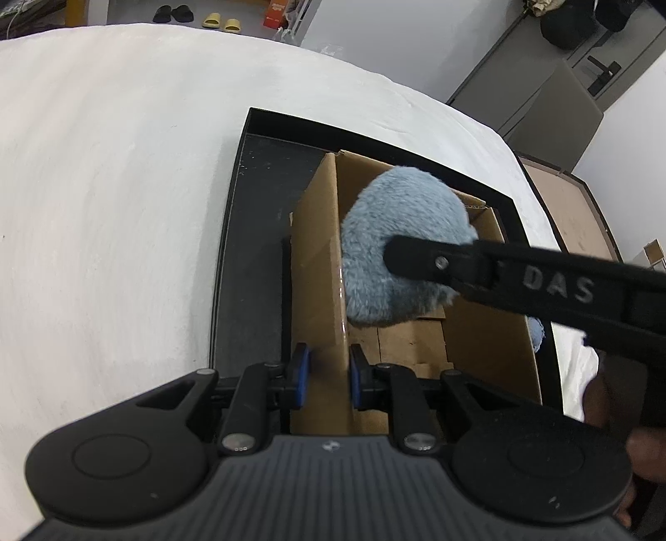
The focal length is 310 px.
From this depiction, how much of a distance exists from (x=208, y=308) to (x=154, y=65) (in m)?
0.399

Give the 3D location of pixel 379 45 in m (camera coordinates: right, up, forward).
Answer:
(0.245, 1.175, 1.238)

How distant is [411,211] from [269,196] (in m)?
0.180

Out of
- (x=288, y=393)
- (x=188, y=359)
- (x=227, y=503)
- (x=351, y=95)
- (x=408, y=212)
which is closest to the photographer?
(x=227, y=503)

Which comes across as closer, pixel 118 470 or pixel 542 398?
pixel 118 470

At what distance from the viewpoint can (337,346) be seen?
0.138 m

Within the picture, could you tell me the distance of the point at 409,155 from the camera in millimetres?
363

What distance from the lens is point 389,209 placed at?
147 millimetres

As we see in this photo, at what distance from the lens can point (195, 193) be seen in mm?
264

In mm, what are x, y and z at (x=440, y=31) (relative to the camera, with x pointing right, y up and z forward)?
(558, 1258, 1140)

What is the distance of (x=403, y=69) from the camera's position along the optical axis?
54.28 inches

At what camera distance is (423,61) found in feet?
4.341

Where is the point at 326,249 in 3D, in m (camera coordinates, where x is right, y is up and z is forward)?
(-0.003, 0.015, 0.166)

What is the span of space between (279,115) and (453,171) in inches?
9.58

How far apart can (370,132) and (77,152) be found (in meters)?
0.394

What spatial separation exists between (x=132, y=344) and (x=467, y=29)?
182.8 centimetres

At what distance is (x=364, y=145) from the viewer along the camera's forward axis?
1.138ft

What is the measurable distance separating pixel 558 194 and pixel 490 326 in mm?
771

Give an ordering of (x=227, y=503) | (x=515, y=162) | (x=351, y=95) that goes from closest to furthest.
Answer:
(x=227, y=503)
(x=351, y=95)
(x=515, y=162)

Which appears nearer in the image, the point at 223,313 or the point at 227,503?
the point at 227,503

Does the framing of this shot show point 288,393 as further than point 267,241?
No

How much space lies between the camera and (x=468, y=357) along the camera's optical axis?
0.236 m

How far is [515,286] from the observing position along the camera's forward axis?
0.083 m
